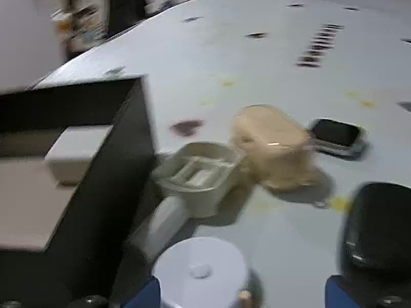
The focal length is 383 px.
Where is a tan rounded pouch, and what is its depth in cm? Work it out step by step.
Pixel: (276, 146)
Edges: (245, 160), (308, 135)
Apparent size = sqrt((308 - 245)^2 + (160 - 135)^2) = 68 px
True size ≈ 4.6 cm
Distance = focal length * true size / apparent size = 383 * 4.6 / 68 = 25.9 cm
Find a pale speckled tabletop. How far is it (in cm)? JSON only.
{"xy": [340, 77], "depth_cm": 42.2}
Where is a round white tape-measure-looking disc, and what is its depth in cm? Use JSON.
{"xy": [203, 293], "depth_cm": 18.5}
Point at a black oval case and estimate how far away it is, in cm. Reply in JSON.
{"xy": [384, 231], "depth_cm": 19.5}
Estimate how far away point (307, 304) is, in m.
0.195
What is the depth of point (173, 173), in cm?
26.5
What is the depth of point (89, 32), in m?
1.372
